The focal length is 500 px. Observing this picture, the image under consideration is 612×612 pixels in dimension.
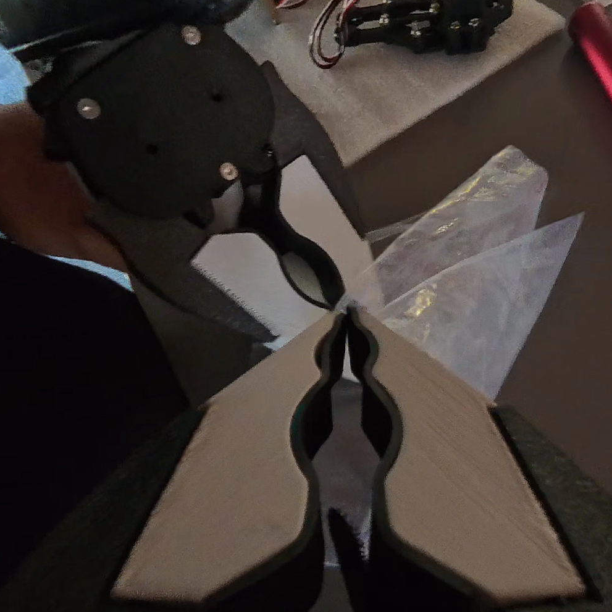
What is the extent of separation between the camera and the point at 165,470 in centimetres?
8.1

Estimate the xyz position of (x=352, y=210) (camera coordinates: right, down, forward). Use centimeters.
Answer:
(2.0, -3.7, 20.7)

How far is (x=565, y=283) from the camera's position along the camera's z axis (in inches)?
8.69

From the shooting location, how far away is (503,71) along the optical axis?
0.299 m

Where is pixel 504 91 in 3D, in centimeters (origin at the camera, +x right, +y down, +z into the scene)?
(11.6, -12.0, 29.1)

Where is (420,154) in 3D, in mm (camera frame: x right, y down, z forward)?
(67, -83, 288)

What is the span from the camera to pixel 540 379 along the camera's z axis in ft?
0.662

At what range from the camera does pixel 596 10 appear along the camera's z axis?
0.905 feet

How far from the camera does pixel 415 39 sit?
0.318 metres

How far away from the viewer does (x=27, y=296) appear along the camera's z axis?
0.245 m

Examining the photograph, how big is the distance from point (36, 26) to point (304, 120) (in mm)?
88

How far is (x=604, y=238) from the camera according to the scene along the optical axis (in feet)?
0.741

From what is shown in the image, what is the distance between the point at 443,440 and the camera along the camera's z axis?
83mm
